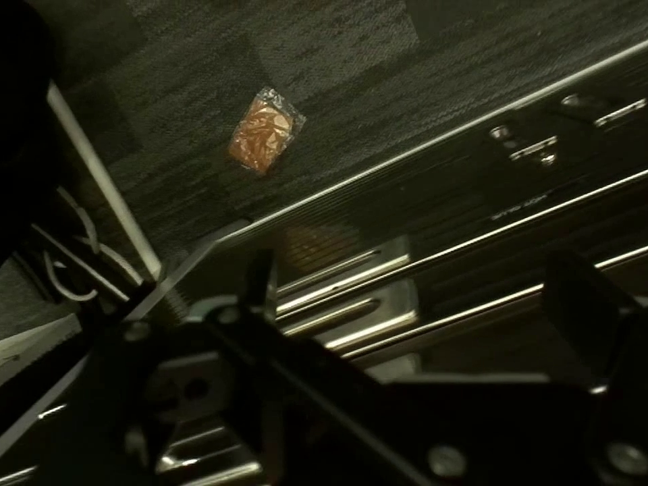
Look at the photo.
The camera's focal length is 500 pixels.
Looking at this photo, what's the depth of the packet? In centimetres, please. 118.2 cm
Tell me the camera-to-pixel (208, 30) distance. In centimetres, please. 112.1 cm
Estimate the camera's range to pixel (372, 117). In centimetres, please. 113.7 cm
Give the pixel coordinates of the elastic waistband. no elastic waistband visible
